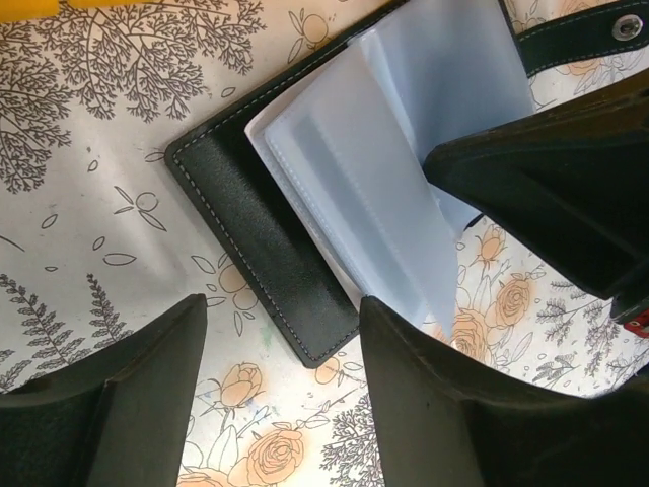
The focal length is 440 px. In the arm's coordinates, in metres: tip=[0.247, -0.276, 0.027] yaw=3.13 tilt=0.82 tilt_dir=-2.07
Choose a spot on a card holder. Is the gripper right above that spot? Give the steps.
Card holder: at (214, 164)
Where the gripper would land: (263, 290)
Gap right in the image ~ -0.018 m
Gap up in the image ~ 0.047 m
Image right, in the arm's axes = (cos(yaw), sin(yaw)) = (cos(3.13), sin(3.13)) = (-1.000, 0.012)
Image up, in the arm's axes = (-sin(yaw), cos(yaw)) = (-0.012, -1.000)
Move = gap right * image right + gap up * image up = -0.018 * (-1.000, 0.012) + 0.047 * (-0.012, -1.000) = (0.017, -0.047) m
New position = tip + move = (0.247, -0.276) + (0.017, -0.047) = (0.264, -0.323) m
Distance to move = sqrt(0.017**2 + (-0.047)**2) = 0.050 m
Lined up (within 0.02 m)? 0.050 >= 0.02, so no
